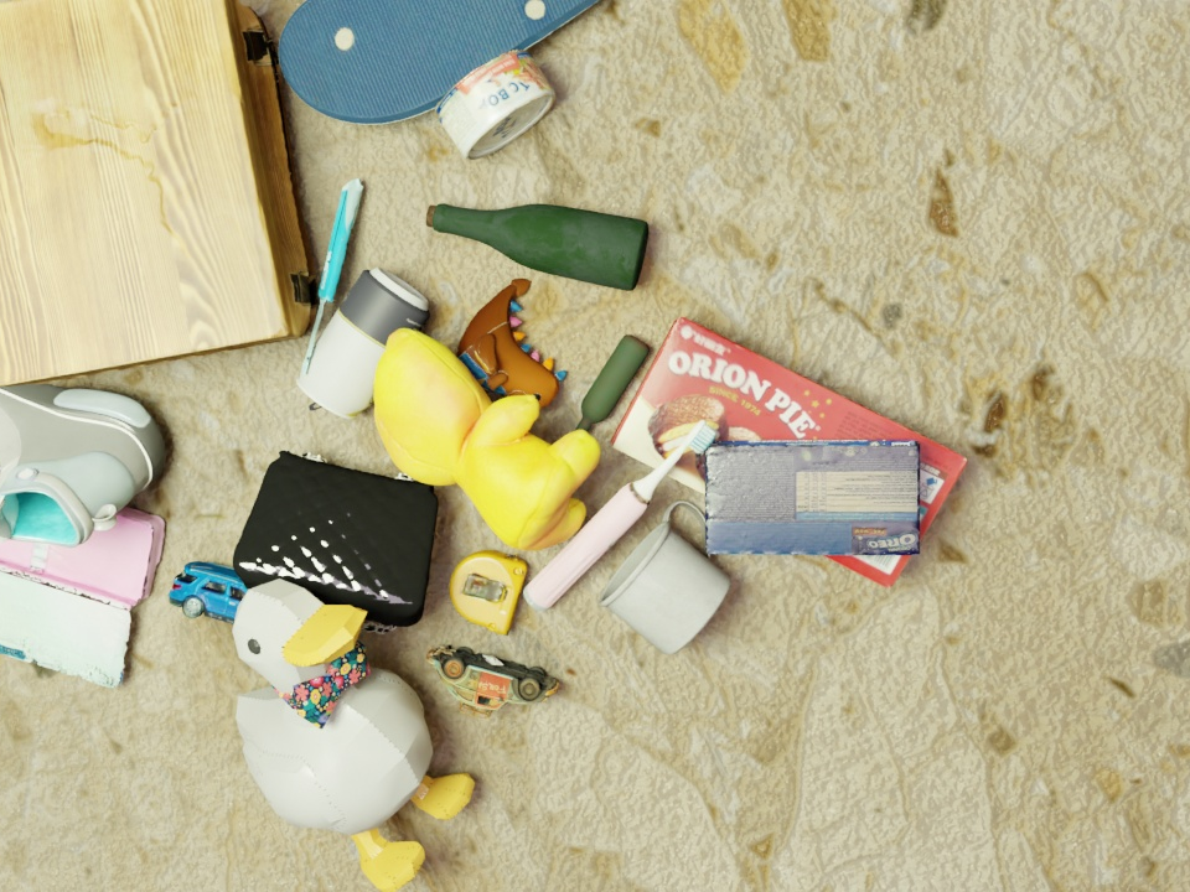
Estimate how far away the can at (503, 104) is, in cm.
87.1
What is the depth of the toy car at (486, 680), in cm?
94.0
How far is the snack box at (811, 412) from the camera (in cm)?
86.9
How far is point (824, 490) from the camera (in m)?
0.81
